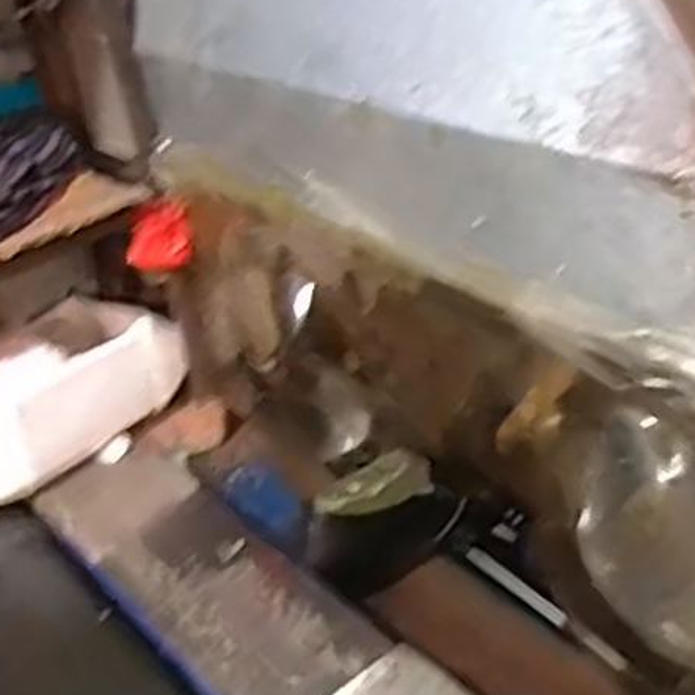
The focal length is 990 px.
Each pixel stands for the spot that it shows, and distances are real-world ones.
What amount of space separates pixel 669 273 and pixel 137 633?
58.0cm

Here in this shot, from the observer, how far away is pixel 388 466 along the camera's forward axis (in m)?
0.963

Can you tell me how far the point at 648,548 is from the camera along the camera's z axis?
0.928 metres

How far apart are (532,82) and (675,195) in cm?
13.1

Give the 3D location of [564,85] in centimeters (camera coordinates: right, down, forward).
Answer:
(13.7, -16.6, 59.9)

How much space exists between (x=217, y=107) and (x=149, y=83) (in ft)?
0.230

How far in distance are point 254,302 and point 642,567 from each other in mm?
519

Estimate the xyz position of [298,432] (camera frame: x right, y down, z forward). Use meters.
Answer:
(-0.054, 0.095, 1.194)

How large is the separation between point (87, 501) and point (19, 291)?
12.25 inches

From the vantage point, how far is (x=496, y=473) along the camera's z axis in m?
1.111

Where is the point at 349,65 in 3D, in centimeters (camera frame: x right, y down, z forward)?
(0.2, -22.0, 74.6)

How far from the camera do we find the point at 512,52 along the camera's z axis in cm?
63.1

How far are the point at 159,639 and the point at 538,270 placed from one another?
0.474 metres

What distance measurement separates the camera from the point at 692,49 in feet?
1.730

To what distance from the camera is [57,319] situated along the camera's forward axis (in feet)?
3.898

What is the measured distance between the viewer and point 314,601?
2.938 ft

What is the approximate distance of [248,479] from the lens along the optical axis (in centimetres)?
115.9

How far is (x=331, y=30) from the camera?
30.18 inches
